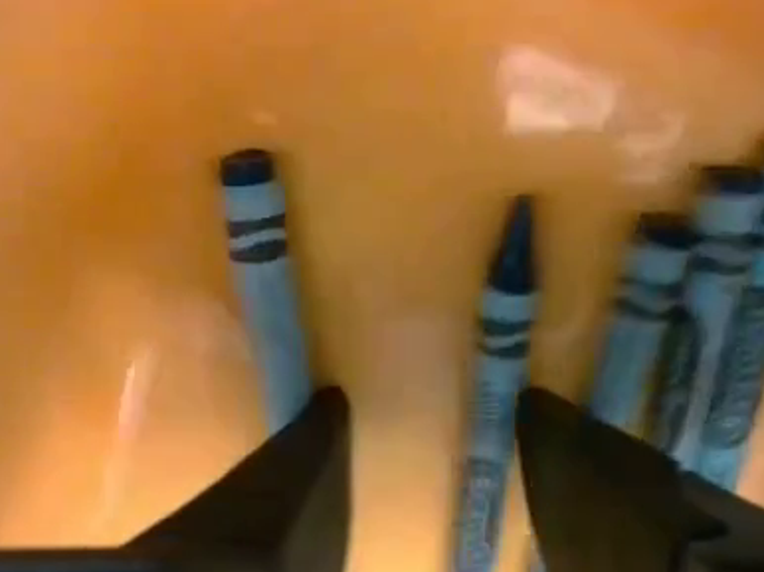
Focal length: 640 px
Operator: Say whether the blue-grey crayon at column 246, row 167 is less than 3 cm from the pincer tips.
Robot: no
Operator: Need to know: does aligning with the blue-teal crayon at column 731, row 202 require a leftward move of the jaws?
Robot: no
